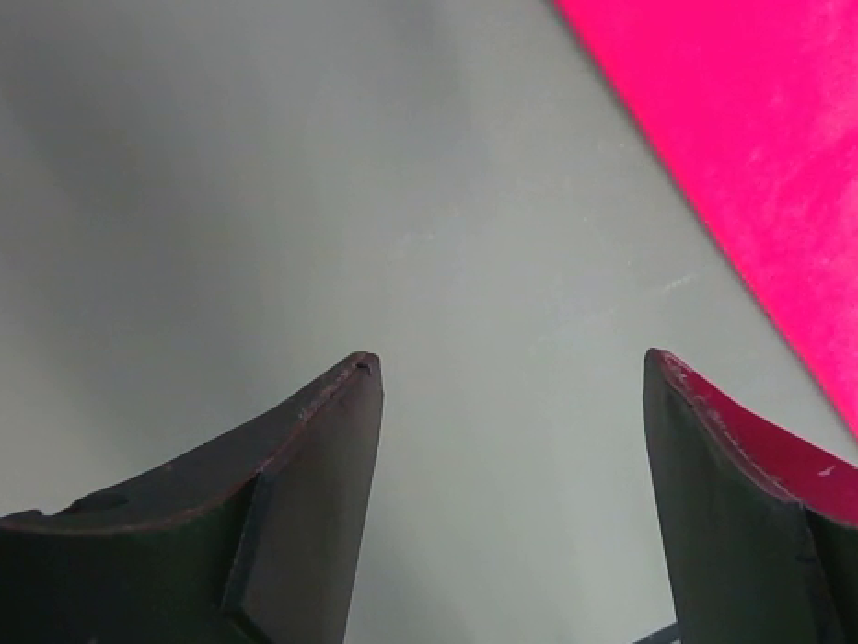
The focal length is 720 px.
How far am I from the pink cloth seen at (816, 13), measured at the fingertips?

195 millimeters

